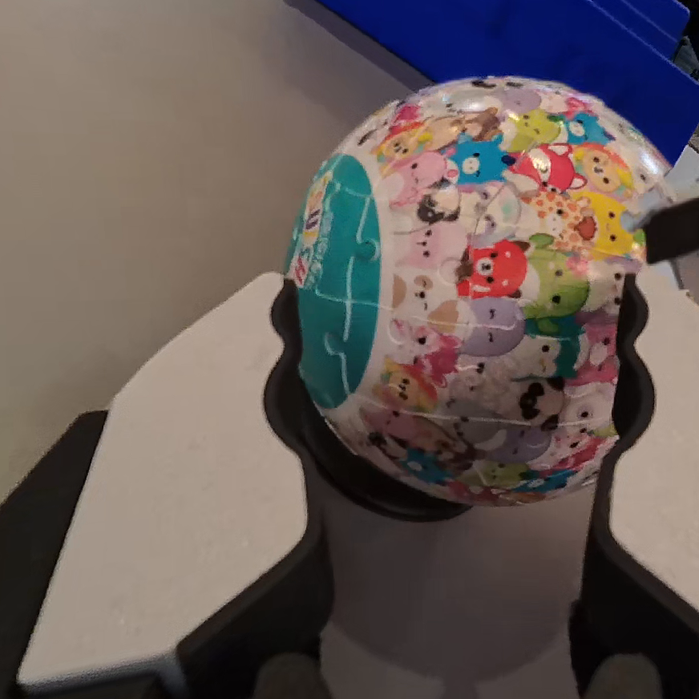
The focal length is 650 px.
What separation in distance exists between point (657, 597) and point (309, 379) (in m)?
0.118

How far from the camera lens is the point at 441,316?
5.49 inches

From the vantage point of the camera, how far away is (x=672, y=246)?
16.2 cm

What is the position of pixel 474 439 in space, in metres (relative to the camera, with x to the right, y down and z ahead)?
(0.030, 0.021, 0.149)

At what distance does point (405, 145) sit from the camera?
15.1 cm

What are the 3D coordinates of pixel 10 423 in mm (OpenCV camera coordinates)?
(-88, 19, 195)

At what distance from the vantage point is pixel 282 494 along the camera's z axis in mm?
80

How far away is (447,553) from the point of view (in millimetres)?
222

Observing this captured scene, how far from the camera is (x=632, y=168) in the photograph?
0.477 feet

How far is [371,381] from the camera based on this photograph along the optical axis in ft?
0.498

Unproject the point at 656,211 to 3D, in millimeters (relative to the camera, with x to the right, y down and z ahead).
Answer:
(76, -34, 146)

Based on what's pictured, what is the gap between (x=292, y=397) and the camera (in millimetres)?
101

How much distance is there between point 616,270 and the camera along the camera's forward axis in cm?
13.7
